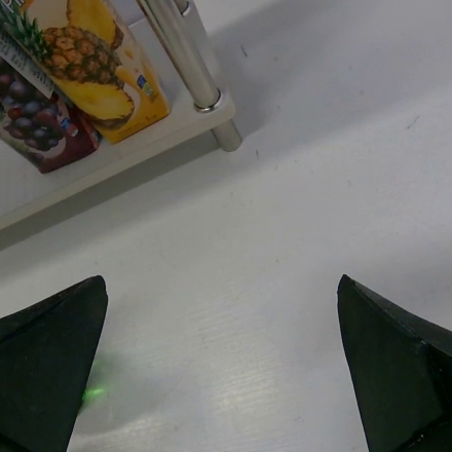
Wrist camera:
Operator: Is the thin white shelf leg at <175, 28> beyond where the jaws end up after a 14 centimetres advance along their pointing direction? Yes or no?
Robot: yes
